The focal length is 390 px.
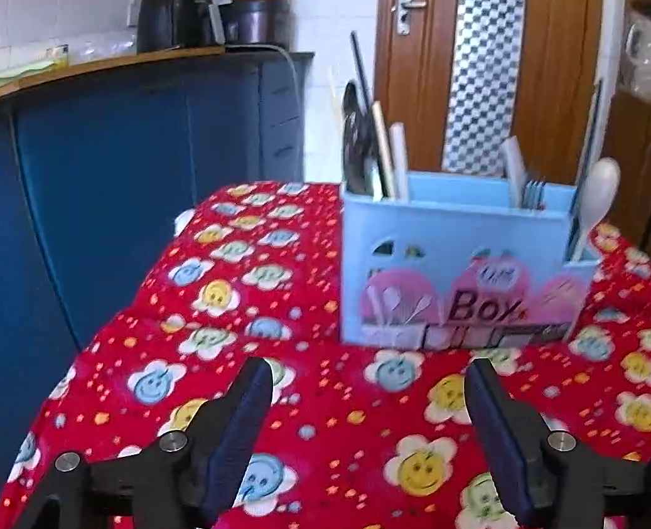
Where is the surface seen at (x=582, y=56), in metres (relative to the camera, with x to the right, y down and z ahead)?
(0.942, -0.798, 1.071)

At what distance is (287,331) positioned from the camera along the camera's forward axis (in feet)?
0.998

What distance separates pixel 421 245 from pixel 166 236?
794 millimetres

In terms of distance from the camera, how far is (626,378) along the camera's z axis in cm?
21.2

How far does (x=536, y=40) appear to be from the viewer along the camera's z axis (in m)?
1.111

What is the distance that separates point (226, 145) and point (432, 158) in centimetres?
82.5

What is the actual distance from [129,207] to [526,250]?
2.485 ft

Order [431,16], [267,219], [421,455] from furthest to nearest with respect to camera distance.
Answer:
[431,16] → [267,219] → [421,455]

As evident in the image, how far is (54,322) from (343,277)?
0.618 m

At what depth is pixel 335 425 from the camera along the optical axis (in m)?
0.210

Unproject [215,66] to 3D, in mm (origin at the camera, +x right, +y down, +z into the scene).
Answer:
(-301, -511, 891)

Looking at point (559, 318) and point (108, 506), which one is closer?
point (108, 506)

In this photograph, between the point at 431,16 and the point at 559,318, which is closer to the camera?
the point at 559,318

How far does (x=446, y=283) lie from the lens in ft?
0.777

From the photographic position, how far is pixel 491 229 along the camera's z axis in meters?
0.217

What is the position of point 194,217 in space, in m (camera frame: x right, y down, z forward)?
(-0.162, -0.057, 0.457)

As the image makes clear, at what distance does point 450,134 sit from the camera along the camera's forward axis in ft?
4.629

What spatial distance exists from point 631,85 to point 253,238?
1.288 meters

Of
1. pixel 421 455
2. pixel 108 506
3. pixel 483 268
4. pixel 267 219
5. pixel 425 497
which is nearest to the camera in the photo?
pixel 108 506

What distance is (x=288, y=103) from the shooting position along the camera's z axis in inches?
54.33

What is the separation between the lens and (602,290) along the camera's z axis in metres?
0.311

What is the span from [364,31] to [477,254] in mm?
1421

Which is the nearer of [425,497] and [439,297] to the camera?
[425,497]
